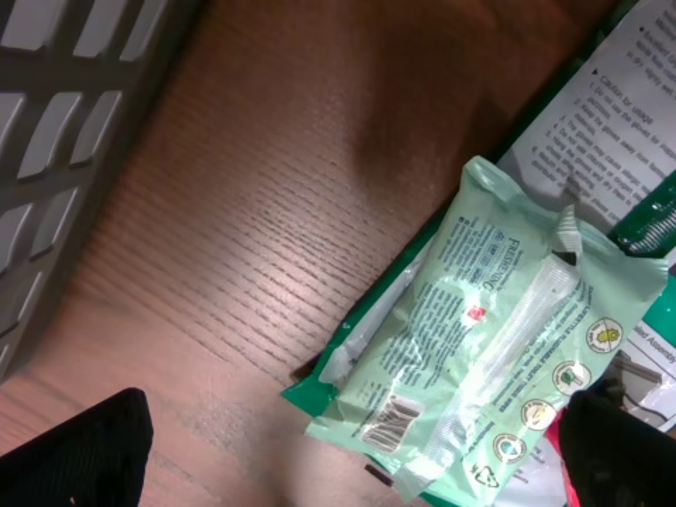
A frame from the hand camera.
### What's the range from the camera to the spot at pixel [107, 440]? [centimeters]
8.4 cm

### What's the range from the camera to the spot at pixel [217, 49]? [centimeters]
18.5 cm

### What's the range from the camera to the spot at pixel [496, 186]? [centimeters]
16.0 cm

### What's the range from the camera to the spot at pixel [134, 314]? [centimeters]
22.5 cm

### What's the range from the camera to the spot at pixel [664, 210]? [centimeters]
16.1 cm

